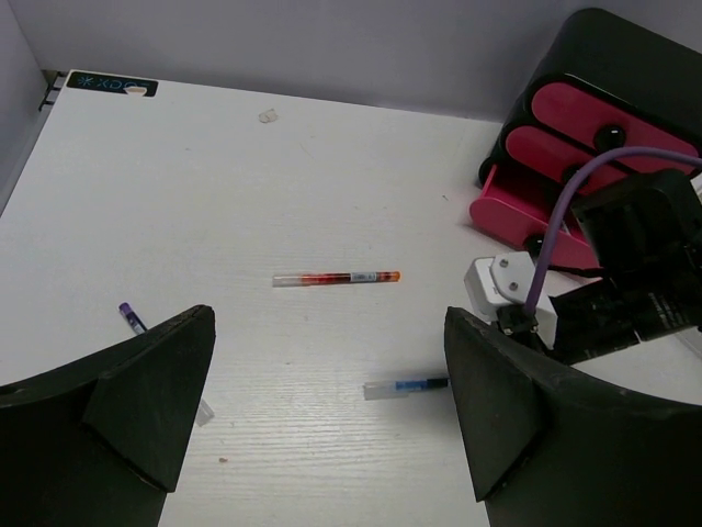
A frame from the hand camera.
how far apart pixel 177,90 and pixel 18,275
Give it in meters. 0.320
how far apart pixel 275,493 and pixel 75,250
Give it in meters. 0.314
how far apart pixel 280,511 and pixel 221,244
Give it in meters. 0.271
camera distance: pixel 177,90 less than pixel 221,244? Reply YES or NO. NO.
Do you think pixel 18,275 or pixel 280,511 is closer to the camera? pixel 280,511
